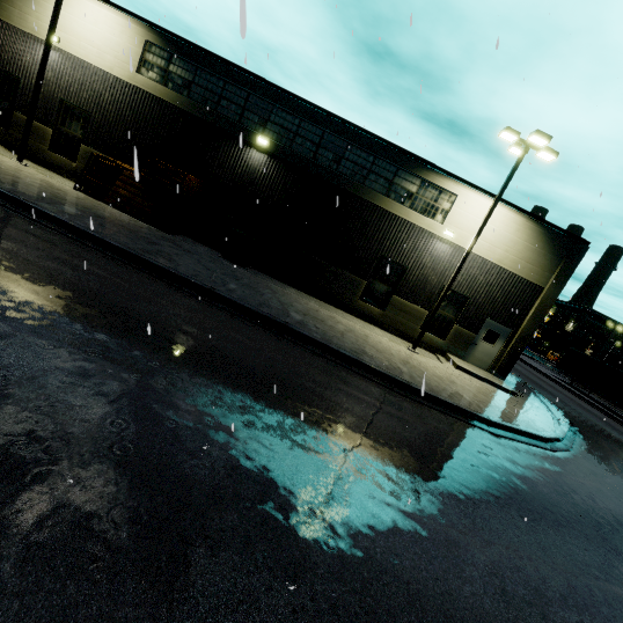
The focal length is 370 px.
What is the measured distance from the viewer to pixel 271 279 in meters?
18.4

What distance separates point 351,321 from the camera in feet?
57.4

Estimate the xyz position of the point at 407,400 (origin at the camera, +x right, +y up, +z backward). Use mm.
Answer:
(2720, -2534, -10303)

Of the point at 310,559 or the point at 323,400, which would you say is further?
the point at 323,400

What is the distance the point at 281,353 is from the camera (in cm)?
921

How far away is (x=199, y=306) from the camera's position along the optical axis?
9.85m

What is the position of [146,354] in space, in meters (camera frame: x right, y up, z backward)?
(-2.76, -0.75, -6.26)

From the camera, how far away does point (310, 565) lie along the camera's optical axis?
12.1 feet

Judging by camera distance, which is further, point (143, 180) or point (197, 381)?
point (143, 180)

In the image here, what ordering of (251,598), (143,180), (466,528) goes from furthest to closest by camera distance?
(143,180) → (466,528) → (251,598)

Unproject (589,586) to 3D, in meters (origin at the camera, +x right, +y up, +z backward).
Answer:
(4.46, -4.41, -5.60)

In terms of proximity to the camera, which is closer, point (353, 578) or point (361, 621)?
point (361, 621)

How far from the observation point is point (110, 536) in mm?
3105

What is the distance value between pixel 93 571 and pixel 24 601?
43 cm

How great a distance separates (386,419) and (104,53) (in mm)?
20614

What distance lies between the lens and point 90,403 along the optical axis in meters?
4.56

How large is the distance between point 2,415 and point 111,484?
139 centimetres

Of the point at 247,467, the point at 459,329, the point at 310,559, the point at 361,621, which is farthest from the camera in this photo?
the point at 459,329

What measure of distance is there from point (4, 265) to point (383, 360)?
9.94 meters

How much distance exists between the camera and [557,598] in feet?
16.3

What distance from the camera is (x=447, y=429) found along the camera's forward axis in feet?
31.4

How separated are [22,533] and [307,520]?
272 cm

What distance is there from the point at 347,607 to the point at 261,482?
5.40 feet
